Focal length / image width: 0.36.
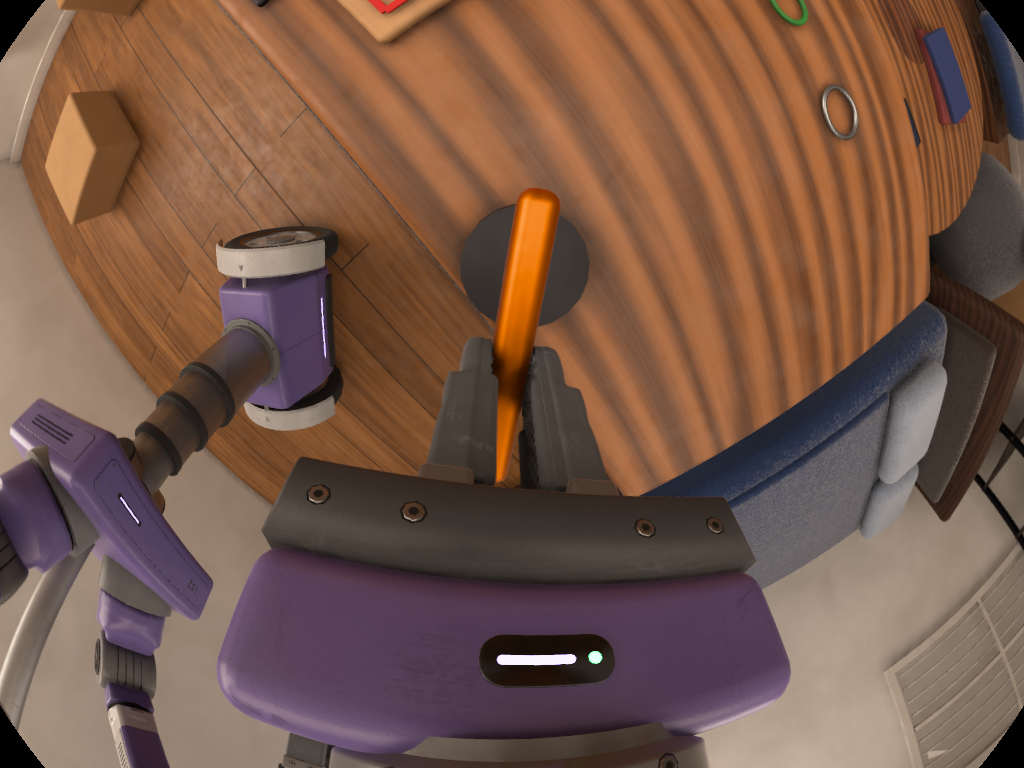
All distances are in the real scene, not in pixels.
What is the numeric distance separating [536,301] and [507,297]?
11mm

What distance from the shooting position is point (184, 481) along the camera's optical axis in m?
1.25

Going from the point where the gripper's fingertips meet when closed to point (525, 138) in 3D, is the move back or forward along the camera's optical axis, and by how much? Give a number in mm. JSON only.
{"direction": "forward", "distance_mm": 75}

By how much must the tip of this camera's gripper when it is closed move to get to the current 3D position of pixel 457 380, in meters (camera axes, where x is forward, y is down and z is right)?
(-0.040, 0.004, -0.015)

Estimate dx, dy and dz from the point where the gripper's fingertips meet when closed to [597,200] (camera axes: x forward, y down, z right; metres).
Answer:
(0.101, -0.138, 0.069)

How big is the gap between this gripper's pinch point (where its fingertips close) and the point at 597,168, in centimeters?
19.4

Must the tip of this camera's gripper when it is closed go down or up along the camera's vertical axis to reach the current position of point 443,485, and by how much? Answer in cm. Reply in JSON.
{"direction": "down", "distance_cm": 2.4}

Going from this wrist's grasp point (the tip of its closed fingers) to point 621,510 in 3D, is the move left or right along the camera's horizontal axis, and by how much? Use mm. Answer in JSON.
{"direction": "right", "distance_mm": 23}

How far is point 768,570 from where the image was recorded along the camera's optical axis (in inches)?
49.43

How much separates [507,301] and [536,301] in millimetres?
11

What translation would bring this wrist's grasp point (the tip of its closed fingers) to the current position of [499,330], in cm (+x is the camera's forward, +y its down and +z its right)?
(-1.7, -1.5, -0.3)

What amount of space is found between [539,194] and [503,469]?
0.12 m

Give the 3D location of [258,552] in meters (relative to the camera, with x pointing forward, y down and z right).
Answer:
(1.436, 0.878, -1.320)

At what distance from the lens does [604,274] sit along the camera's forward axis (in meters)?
0.29

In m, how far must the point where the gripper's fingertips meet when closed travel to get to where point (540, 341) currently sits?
0.17

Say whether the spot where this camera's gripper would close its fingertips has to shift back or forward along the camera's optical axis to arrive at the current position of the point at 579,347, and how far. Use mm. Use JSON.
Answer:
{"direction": "forward", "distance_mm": 171}

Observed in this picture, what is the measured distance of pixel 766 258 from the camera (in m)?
0.27

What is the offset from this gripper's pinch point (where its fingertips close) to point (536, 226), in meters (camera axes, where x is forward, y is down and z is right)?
(-0.035, -0.049, 0.010)

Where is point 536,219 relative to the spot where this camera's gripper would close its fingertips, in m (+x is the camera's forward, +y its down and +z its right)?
(-0.036, -0.052, 0.010)

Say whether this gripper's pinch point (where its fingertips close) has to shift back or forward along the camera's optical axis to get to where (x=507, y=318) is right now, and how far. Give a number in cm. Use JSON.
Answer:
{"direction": "back", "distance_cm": 2.0}
